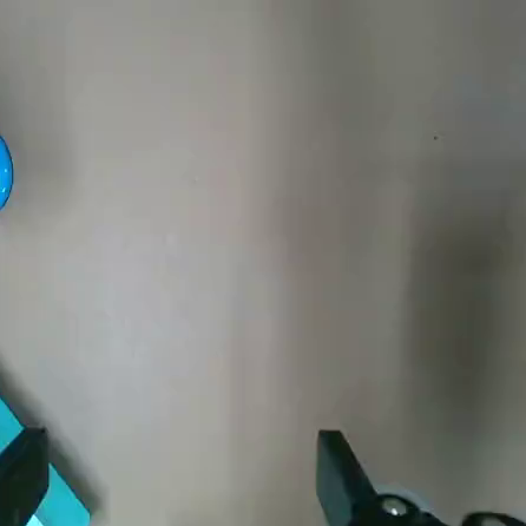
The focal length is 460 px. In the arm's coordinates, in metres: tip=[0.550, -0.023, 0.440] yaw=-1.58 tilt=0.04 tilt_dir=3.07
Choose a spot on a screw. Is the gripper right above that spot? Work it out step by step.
Screw: pixel (492, 524)
Spot straight below the gripper: (209, 272)
Gap right in the image ≈ 0.065 m
Gap up in the image ≈ 0.015 m, after correcting for the viewing angle (in raw pixels, the point is below the landing spot)
Image right, in the arm's axes = (cos(yaw), sin(yaw)) = (cos(-1.58), sin(-1.58)) = (-0.009, -1.000)
Image up, in the arm's axes = (-sin(yaw), cos(yaw)) = (1.000, -0.009)
Move = gap right × image right + gap up × image up = 0.065 × (-0.009, -1.000) + 0.015 × (1.000, -0.009) = (0.014, -0.065) m
Target = tip + move = (0.550, -0.023) + (0.014, -0.065) = (0.564, -0.088) m
Distance to move = √(0.014² + (-0.065)²) = 0.066 m
Lined up (within 0.02 m)? 0.066 ≥ 0.02, so no
